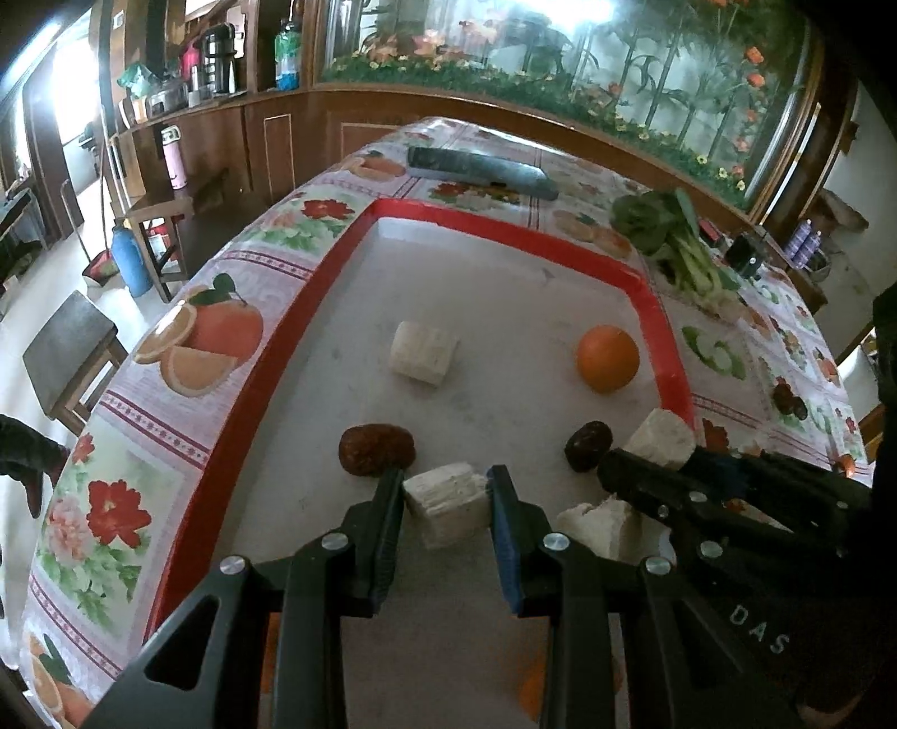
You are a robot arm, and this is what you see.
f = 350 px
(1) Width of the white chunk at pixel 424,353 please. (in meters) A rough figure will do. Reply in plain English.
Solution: Width-wise, the white chunk at pixel 424,353 comes in at 0.03 m.
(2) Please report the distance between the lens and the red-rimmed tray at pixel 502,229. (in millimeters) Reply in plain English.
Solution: The red-rimmed tray at pixel 502,229 is at a depth of 211 mm.
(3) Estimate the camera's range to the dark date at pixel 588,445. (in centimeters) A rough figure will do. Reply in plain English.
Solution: Along the camera's viewing axis, the dark date at pixel 588,445 is 14 cm out.
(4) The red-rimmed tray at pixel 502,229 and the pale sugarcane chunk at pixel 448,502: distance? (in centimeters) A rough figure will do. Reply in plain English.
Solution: The estimated distance from the pale sugarcane chunk at pixel 448,502 to the red-rimmed tray at pixel 502,229 is 18 cm.
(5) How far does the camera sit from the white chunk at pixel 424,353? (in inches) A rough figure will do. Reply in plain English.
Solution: Seen from the camera, the white chunk at pixel 424,353 lies at a depth of 6 in.
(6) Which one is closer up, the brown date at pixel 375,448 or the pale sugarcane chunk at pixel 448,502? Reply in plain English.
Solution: Of the brown date at pixel 375,448 and the pale sugarcane chunk at pixel 448,502, the camera is closer to the pale sugarcane chunk.
